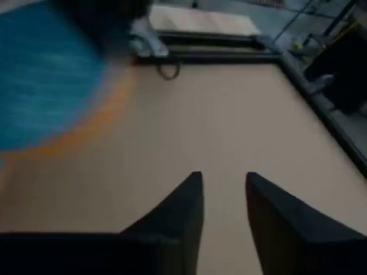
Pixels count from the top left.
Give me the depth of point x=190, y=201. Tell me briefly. Point x=190, y=201 sits about 0.075m away.
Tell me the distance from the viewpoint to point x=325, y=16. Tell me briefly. The depth is 3.277m.
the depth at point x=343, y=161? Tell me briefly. Point x=343, y=161 sits about 0.426m away.
